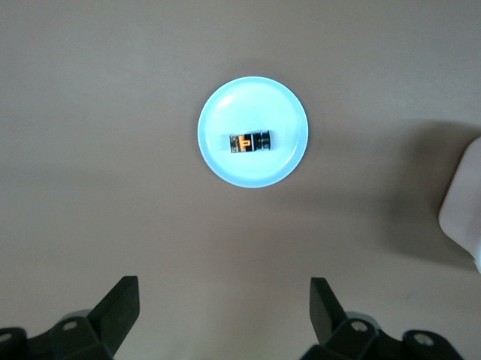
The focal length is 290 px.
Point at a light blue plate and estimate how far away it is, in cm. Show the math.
Location: (249, 104)
Edge pixels: (252, 76), (252, 187)
Apparent size = 187 − 76 = 111 px
Real size ≈ 18.9 cm
Depth = focal length × real size ÷ apparent size = 290 × 18.9 ÷ 111 = 49.4 cm
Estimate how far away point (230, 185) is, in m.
0.54
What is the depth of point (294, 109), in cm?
48.9
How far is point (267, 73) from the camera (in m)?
0.49
